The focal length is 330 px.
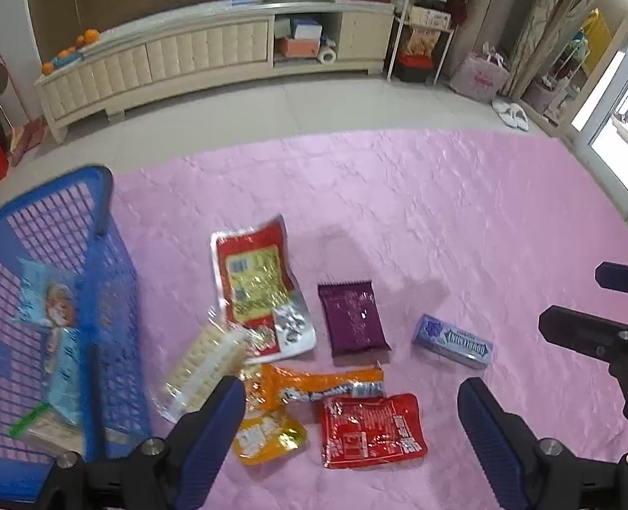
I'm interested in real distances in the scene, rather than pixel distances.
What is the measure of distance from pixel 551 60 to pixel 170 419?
8.065ft

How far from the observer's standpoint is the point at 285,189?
38.6cm

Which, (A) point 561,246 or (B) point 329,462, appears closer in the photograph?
(B) point 329,462

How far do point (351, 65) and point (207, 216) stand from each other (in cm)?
144.6

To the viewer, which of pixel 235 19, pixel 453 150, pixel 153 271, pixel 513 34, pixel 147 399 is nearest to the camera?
pixel 147 399

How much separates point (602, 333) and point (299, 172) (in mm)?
367

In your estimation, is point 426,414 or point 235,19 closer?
point 426,414

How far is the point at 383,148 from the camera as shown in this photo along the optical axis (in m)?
0.447

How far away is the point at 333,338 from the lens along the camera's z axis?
10.89 inches

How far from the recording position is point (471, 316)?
11.77 inches

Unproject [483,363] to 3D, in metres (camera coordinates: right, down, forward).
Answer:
(0.153, 0.097, 0.258)

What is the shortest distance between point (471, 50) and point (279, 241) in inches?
68.85

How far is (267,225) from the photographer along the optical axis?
1.079ft

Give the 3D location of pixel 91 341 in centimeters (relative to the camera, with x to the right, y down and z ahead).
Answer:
(-12.5, 4.3, 14.7)

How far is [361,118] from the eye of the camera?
126.4 centimetres

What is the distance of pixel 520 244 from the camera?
0.362 m

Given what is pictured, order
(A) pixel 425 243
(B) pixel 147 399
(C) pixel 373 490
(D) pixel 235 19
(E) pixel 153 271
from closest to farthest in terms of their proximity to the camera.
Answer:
1. (C) pixel 373 490
2. (B) pixel 147 399
3. (E) pixel 153 271
4. (A) pixel 425 243
5. (D) pixel 235 19

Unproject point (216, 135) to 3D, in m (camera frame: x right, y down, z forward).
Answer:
(-0.374, -0.456, 1.151)

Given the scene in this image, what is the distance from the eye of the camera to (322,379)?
0.238 meters

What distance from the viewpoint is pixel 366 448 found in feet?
0.727

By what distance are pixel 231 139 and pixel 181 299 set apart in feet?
3.205

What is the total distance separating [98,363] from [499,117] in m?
1.876

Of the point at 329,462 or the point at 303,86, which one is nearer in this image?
the point at 329,462
